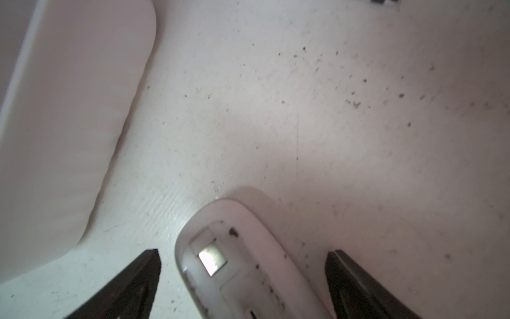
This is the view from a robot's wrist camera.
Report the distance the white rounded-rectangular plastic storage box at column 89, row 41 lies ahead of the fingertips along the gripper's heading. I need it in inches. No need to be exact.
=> 2
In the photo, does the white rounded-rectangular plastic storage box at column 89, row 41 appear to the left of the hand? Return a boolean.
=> True
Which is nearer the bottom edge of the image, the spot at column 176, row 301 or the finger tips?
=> The spot at column 176, row 301
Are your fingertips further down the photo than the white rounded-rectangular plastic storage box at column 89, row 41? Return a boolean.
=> True
